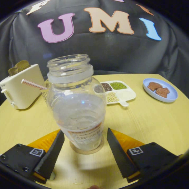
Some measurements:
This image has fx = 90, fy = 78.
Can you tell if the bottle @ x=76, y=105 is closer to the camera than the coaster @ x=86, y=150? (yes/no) yes
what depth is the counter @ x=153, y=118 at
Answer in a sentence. Measured from the camera, the counter @ x=153, y=118 is 21.2cm away.
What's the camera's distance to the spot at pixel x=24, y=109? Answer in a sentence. The range from the camera to the spot at pixel x=24, y=109 is 27.7cm.
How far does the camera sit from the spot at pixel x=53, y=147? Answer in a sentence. From the viewpoint of this photo, the spot at pixel x=53, y=147 is 7.7cm away.
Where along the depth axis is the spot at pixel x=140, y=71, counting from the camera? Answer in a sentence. The camera sees the spot at pixel x=140, y=71 at a depth of 60.1cm.
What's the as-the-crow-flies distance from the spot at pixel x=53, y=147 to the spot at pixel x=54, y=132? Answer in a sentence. distance from the spot at pixel x=53, y=147 to the spot at pixel x=54, y=132 is roughly 4.5cm
